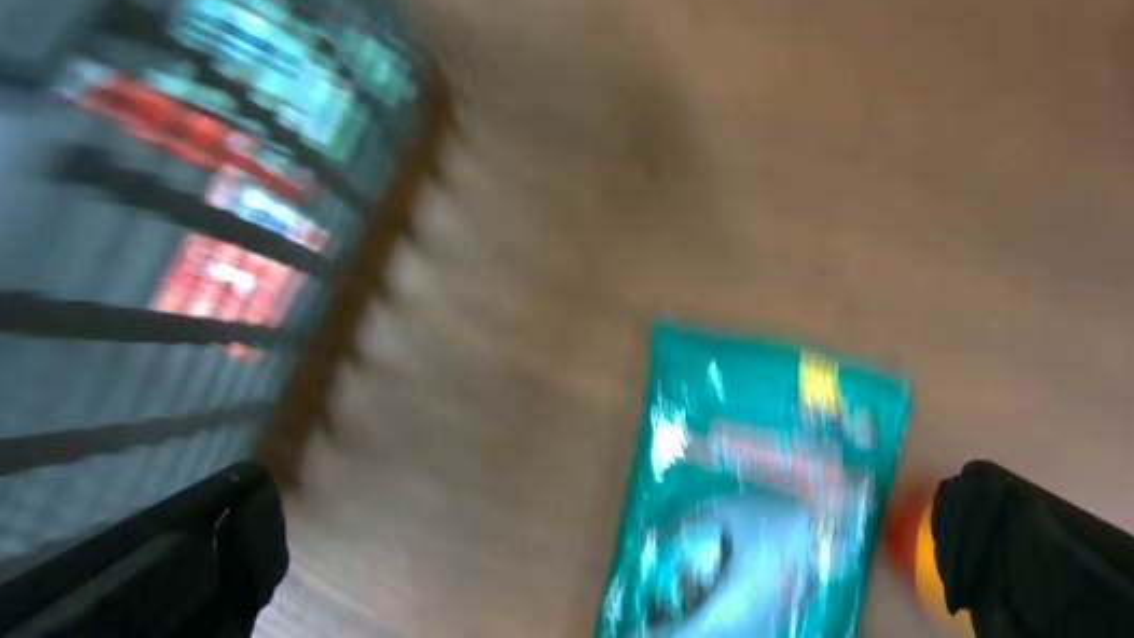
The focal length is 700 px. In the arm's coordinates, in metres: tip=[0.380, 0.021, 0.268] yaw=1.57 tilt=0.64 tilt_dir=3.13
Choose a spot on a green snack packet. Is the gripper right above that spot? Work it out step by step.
Green snack packet: pixel (775, 425)
Where the gripper would land: (613, 412)
Error right in the image ~ 0.082 m
Error up in the image ~ -0.006 m
Image right, in the arm's axes = (cos(yaw), sin(yaw)) = (cos(1.57), sin(1.57)) = (0.001, 1.000)
Image up, in the arm's axes = (-sin(yaw), cos(yaw)) = (-1.000, 0.001)
Move = error right * image right + error up * image up = 0.082 * (0.001, 1.000) + (-0.006) * (-1.000, 0.001) = (0.006, 0.082) m
Target = tip + move = (0.380, 0.021) + (0.006, 0.082) = (0.386, 0.103) m
Length of the move = sqrt(0.006**2 + 0.082**2) = 0.082 m
Lined up (within 0.02 m)? 0.082 >= 0.02, so no
